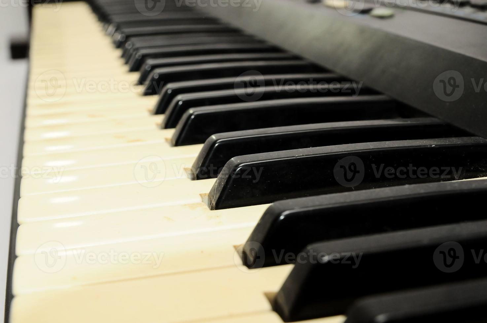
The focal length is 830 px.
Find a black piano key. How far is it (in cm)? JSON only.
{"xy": [312, 139], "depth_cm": 24.0}
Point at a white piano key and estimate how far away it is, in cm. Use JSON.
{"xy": [132, 225], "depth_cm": 20.8}
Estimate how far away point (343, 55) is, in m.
0.309
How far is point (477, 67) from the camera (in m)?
0.227
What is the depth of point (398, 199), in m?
0.187
